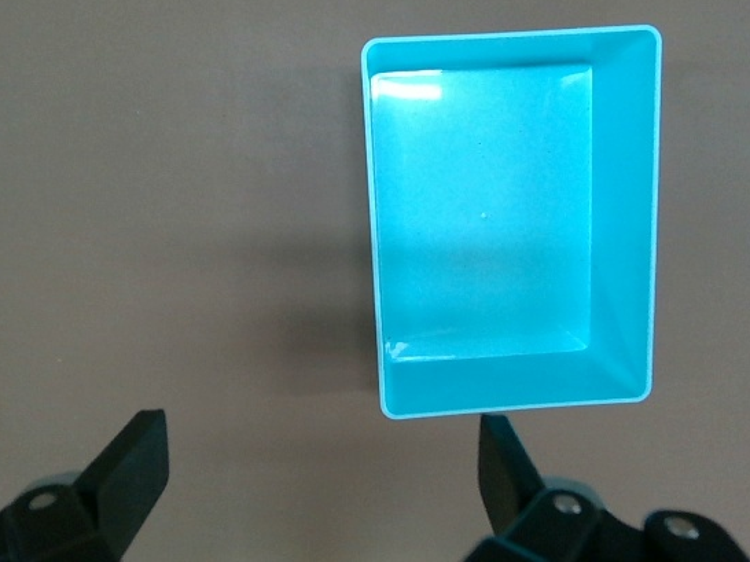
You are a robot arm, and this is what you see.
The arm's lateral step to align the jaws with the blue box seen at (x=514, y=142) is 16.5cm right.
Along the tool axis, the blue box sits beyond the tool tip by 37.9cm.
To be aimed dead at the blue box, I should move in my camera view up.
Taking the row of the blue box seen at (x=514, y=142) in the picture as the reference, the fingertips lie below it.
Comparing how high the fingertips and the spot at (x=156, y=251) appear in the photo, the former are lower.
